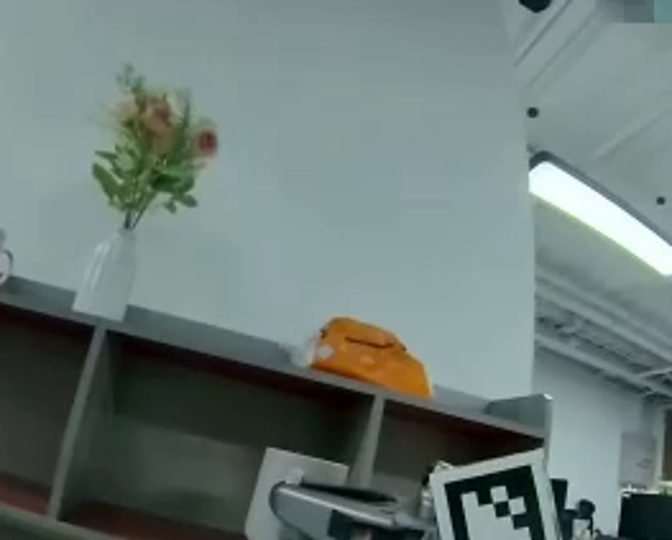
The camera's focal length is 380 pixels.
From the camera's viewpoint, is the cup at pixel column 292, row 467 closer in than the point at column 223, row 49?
Yes
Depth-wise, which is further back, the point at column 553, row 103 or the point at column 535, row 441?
The point at column 553, row 103
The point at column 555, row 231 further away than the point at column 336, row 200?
Yes
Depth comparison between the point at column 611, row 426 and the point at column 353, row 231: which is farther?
The point at column 611, row 426
